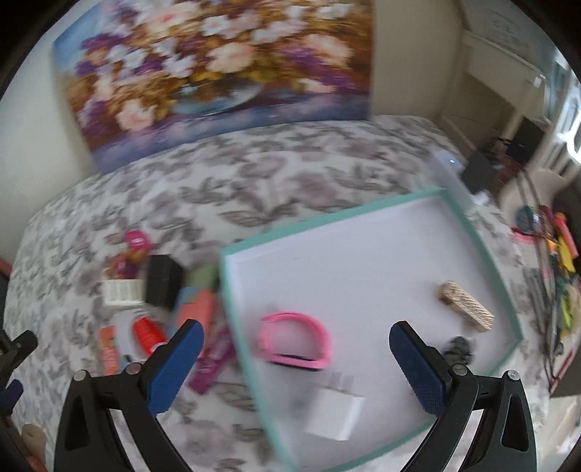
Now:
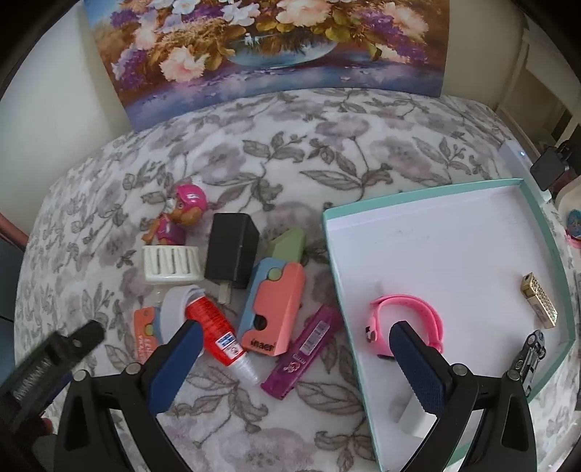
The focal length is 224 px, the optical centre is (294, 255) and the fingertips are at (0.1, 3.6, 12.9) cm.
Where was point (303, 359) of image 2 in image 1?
[216, 363]
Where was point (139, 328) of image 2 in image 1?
[103, 342]
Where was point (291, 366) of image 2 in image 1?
[207, 369]
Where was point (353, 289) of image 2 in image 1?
[250, 309]
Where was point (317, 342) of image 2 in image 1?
[225, 350]
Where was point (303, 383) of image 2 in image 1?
[217, 383]
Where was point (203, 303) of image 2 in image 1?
[143, 322]
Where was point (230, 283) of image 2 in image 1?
[162, 306]
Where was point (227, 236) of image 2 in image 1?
[157, 272]
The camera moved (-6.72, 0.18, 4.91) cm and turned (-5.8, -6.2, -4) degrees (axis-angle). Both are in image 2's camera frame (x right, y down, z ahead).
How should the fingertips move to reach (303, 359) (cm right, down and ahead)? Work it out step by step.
Match in image 1: (216, 363)
Lens distortion: too large to triangulate
Estimated depth ≈ 14.9 cm
Right of the camera ≈ 0.6 cm
Down from the camera ≈ 7.5 cm
Offset = (right, down, depth) − fingertips = (0.6, 7.5, 14.9) − (0.1, 3.6, 12.9) = (0.5, 3.9, 2.0) cm
Between the fingers? no
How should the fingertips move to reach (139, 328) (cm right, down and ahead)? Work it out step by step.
Match in image 1: (103, 342)
Lens distortion: too large to triangulate
Estimated depth ≈ 15.6 cm
Right of the camera ≈ -13.8 cm
Down from the camera ≈ 6.4 cm
Offset = (right, down, depth) − fingertips = (-13.8, 6.4, 15.6) − (0.1, 3.6, 12.9) = (-13.9, 2.8, 2.7) cm
Between the fingers? no
